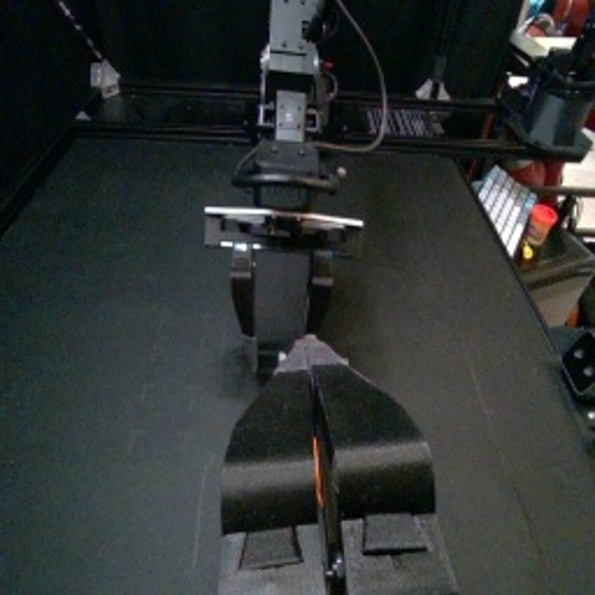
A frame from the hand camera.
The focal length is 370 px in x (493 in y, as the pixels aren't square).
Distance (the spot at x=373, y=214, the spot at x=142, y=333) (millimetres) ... 378
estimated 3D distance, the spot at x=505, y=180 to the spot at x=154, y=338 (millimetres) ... 948
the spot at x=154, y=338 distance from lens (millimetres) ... 429
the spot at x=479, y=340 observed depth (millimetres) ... 457
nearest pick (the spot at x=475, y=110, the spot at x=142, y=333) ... spot at x=142, y=333
